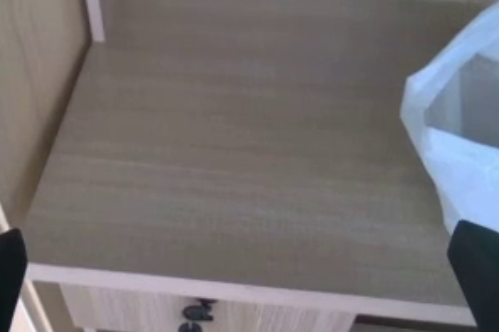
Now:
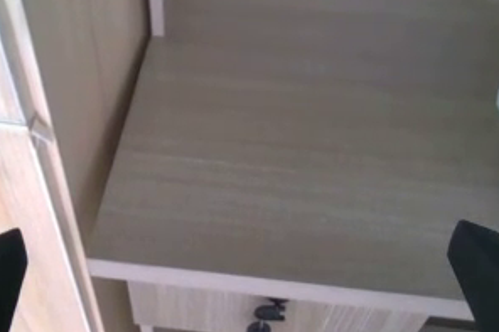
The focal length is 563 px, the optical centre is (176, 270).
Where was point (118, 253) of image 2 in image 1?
[44, 255]
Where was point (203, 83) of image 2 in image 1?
[139, 87]
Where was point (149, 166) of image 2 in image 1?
[80, 169]
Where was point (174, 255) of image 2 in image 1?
[99, 256]
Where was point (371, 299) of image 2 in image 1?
[293, 297]
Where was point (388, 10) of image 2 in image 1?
[328, 14]
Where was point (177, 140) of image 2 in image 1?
[110, 144]
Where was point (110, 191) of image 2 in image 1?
[40, 194]
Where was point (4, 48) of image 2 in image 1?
out of view
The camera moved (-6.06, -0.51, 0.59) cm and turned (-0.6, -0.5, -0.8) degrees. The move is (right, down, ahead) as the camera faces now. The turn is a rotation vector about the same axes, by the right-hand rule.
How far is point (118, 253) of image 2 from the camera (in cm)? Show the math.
In image 1: (44, 255)
Lens distortion: small
Corrected for the turn = (44, 255) rotated by (0.6, 0.5, 0.8) degrees = (49, 247)
Shift in x = 49 - 118 = -69 px
Pixels from centre = 49 - 176 = -127 px
Depth = (focal length × move right - pixels from centre × move ahead) / shift = (563 × (-6.06) - (-127) × 0.59) / (-69) = (-3411.78 - (-74.93)) / (-69) = -3336.85 / (-69) = 48.4 cm
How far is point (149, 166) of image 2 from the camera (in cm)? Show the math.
In image 1: (80, 169)
Lens distortion: small
Corrected for the turn = (80, 169) rotated by (0.6, 0.5, 0.8) degrees = (86, 162)
Shift in x = 86 - 149 = -63 px
Pixels from centre = 86 - 176 = -90 px
Depth = (focal length × move right - pixels from centre × move ahead) / shift = (563 × (-6.06) - (-90) × 0.59) / (-63) = (-3411.78 - (-53.1)) / (-63) = -3358.68 / (-63) = 53.3 cm
